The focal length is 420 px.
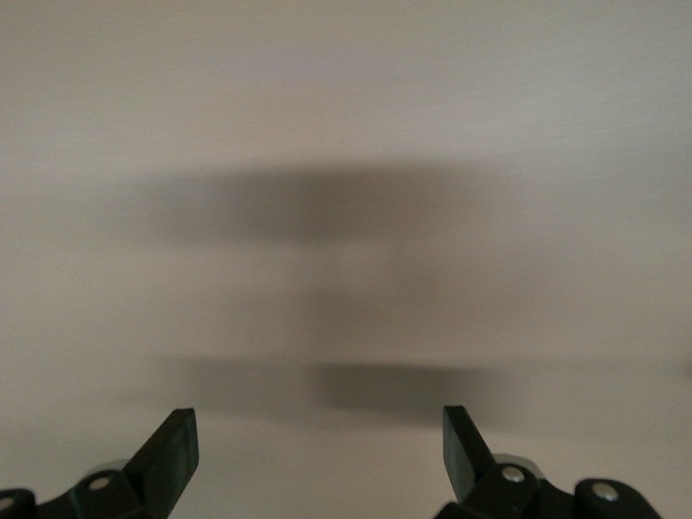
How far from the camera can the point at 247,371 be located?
7.43 inches

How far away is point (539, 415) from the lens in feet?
0.542

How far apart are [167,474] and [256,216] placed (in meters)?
0.094

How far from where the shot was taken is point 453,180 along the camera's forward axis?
0.149 meters

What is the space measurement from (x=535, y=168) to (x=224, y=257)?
125mm

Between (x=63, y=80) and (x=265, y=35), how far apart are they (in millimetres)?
89

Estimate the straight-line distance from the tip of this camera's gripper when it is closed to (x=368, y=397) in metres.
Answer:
0.024

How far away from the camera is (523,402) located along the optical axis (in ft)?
0.542

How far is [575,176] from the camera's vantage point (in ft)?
0.461

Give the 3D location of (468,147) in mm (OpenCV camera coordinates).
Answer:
(42, -40, 145)

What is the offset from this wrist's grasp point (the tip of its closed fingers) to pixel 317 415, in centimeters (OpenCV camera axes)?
(-0.3, 0.9, 2.3)

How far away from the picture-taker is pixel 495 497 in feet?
0.313

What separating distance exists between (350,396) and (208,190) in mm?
105

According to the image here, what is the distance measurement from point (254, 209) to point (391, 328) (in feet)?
0.239

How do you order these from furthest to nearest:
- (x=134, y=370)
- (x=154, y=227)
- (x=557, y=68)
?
(x=134, y=370), (x=154, y=227), (x=557, y=68)

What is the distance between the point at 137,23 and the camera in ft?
0.516

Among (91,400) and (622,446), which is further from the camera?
(91,400)

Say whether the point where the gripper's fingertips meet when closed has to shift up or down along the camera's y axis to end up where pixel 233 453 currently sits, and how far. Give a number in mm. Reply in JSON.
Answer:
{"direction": "down", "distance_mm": 34}

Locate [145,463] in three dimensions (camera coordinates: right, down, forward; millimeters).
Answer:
(-56, 56, 114)

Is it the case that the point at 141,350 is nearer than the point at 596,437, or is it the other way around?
the point at 596,437

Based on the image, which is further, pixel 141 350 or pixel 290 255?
pixel 141 350

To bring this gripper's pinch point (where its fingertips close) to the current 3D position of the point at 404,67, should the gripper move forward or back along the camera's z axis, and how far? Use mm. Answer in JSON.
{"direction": "back", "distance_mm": 21}

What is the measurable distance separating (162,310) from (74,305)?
0.048 m

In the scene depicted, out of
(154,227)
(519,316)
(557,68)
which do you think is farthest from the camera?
(154,227)

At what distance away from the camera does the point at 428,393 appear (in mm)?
172

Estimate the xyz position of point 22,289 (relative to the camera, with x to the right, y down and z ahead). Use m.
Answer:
(-0.160, 0.014, 0.203)

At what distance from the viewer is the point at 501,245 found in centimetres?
15.2
